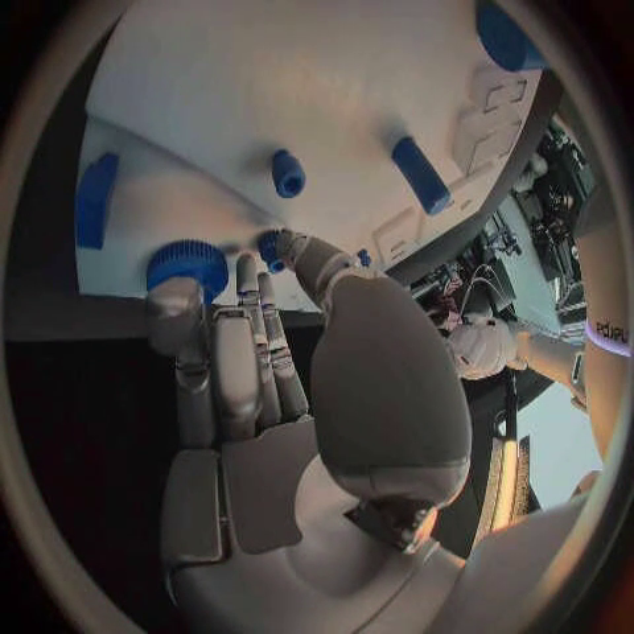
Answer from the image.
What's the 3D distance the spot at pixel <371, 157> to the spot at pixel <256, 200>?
The distance separating the spot at pixel <371, 157> and the spot at pixel <256, 200> is roughly 6.6 cm.
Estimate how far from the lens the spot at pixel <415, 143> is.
The spot at pixel <415, 143> lies at roughly 7.6 cm from the camera.
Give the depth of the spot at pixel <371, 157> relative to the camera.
The z-distance from the camera to the spot at pixel <371, 157> is 8.2 cm.
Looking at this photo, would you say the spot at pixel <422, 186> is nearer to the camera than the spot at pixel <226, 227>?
Yes
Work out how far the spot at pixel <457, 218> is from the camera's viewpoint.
From the viewpoint of this photo, the spot at pixel <457, 218> is 22.1 cm away.
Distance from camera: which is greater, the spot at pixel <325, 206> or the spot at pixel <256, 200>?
In this photo, of the spot at pixel <325, 206> and the spot at pixel <256, 200>, the more distant one is the spot at pixel <325, 206>.
